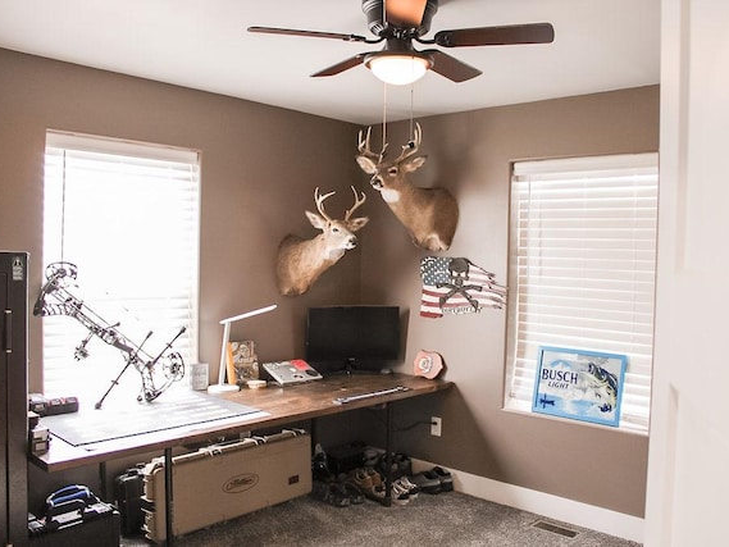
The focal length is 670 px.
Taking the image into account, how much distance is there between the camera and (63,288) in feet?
11.0

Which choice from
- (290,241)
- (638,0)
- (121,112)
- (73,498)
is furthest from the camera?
(290,241)

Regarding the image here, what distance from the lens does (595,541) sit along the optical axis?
3668 millimetres

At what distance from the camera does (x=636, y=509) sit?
12.1 ft

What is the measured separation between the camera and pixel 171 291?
3891 millimetres

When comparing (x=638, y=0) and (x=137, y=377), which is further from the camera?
(x=137, y=377)

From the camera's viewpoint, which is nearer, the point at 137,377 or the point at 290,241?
the point at 137,377

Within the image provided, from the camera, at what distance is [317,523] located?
3.80 m

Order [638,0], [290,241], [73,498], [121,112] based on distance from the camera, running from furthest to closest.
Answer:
[290,241]
[121,112]
[73,498]
[638,0]

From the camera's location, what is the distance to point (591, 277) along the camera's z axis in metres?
3.92

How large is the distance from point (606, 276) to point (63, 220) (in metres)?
2.98

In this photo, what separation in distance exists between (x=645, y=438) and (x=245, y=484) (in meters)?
2.19

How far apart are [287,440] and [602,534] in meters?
1.86

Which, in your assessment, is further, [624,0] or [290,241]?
[290,241]

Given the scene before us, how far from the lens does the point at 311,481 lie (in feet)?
13.2

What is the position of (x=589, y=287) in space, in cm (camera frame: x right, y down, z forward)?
(133, 8, 392)

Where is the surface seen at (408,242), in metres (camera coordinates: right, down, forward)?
(0.31, -0.22, 4.70)

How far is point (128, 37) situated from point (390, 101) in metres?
1.68

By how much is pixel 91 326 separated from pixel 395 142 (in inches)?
95.6

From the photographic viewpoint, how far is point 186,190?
3955mm

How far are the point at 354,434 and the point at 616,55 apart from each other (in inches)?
124

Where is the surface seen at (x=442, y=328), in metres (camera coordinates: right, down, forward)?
(0.53, 0.37, 4.51)

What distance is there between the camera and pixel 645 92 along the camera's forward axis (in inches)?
143
